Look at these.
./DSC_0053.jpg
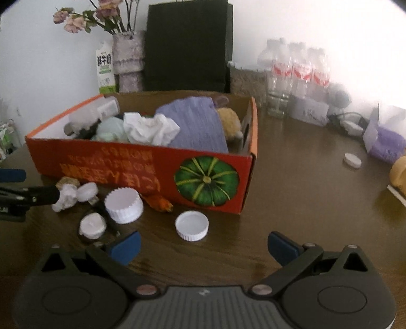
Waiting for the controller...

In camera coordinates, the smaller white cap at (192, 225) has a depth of 17.5 centimeters.
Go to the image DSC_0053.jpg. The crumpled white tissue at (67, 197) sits 18.5 centimeters from the camera.
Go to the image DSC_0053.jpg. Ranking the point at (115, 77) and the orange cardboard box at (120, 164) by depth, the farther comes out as the point at (115, 77).
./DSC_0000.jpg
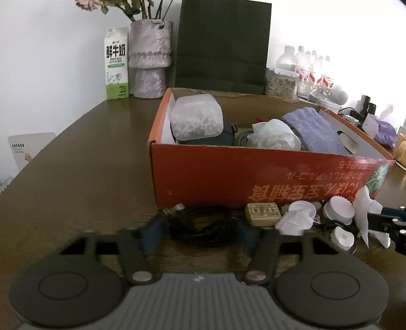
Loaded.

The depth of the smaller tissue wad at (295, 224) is 14.8 centimeters.
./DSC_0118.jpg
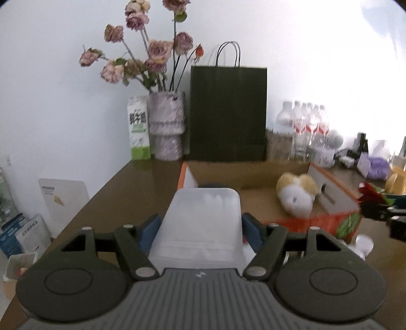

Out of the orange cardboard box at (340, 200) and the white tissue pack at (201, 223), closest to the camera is the white tissue pack.
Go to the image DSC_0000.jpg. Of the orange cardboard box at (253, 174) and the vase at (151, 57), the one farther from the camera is the vase.
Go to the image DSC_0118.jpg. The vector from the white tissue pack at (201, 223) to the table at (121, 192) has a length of 38.6 centimeters.
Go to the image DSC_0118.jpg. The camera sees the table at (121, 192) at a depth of 45.4 centimeters.
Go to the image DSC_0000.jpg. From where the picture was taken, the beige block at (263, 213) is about 17.2 centimeters away.
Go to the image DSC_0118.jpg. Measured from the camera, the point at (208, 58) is 62.6 centimeters away.
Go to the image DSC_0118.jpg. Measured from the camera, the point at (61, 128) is 75.1 centimeters away.
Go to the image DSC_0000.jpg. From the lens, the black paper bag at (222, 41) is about 45.8 centimeters away.
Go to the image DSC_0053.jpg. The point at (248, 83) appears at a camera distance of 50.4 centimeters.
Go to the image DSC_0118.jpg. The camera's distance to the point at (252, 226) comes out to 11.8 centimeters.
